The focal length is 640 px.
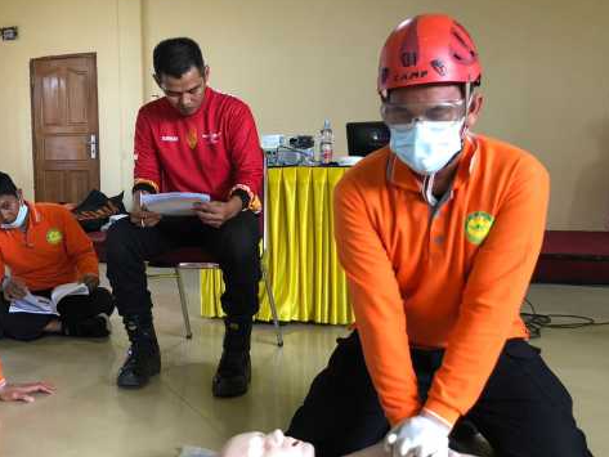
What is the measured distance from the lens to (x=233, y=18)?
6.36 metres

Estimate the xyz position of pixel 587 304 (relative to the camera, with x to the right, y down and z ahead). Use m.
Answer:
(1.53, 0.41, 3.54)

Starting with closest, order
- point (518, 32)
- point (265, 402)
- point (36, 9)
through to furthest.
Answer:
point (265, 402)
point (518, 32)
point (36, 9)

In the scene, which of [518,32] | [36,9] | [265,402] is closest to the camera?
[265,402]

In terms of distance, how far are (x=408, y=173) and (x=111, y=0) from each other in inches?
245

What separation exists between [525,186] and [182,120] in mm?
1367

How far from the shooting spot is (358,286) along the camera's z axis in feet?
4.26

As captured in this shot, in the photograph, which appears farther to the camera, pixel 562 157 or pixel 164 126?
pixel 562 157

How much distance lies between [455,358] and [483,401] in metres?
0.25

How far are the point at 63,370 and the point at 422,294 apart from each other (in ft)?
5.01

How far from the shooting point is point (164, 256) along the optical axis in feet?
7.41

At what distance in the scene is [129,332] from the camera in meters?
2.19

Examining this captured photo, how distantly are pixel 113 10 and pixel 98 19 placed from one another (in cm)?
20

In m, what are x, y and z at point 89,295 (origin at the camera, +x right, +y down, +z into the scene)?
(-0.94, 0.29, 2.78)

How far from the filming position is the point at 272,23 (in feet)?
20.6

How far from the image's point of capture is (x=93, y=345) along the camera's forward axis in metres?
2.66

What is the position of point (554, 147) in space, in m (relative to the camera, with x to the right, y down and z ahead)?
(2.15, -0.70, 5.66)

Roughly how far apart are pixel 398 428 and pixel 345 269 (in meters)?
0.35

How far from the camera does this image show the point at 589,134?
5567 mm

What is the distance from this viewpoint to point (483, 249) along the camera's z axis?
126cm

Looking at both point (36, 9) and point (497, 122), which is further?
point (36, 9)

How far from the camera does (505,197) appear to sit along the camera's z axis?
49.3 inches
